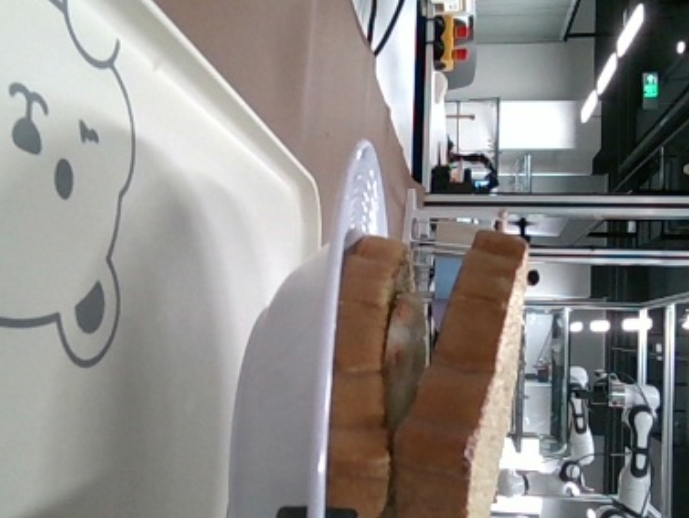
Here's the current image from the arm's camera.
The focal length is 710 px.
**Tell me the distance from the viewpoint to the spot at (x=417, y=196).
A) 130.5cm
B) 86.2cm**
A

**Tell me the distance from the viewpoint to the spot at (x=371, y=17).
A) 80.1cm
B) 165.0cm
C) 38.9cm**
A

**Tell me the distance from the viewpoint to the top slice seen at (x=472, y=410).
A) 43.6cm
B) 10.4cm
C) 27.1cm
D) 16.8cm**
D

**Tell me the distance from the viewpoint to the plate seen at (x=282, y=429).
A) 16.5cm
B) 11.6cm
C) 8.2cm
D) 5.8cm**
A

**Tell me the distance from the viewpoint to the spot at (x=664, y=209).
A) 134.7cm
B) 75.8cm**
A

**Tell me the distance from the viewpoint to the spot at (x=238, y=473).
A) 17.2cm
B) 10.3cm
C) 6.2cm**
A

